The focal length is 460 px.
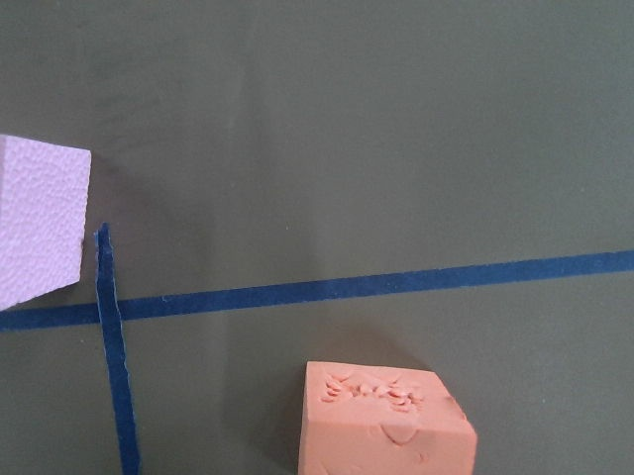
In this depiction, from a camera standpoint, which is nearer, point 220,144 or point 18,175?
point 18,175

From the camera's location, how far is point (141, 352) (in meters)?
0.217

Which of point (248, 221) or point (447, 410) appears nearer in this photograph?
point (447, 410)

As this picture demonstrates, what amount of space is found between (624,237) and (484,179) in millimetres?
73

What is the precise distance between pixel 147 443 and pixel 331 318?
0.108m

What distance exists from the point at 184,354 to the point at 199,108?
0.115 meters

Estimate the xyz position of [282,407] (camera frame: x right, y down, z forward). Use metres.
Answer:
(-0.016, 0.081, 0.221)

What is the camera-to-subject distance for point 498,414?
22.3 centimetres

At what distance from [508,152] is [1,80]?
0.231 m

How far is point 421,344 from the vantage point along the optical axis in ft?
0.720

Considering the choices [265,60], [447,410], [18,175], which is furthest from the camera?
[265,60]

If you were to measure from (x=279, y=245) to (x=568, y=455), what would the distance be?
17.6 cm

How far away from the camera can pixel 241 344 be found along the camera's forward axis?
0.714ft

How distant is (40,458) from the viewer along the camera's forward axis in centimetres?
22.1

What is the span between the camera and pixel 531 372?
22.2cm

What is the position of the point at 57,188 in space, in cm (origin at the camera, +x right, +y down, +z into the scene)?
(-10.3, -2.0, 18.3)

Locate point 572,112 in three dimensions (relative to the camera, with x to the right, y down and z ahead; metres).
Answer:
(0.117, -0.058, 0.210)

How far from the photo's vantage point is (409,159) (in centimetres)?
21.1

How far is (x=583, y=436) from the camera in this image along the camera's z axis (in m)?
0.225

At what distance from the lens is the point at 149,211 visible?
211 millimetres

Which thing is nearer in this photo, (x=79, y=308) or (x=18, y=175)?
(x=18, y=175)

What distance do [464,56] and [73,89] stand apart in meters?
0.175

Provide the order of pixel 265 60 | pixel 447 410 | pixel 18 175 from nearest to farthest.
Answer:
pixel 18 175 → pixel 447 410 → pixel 265 60
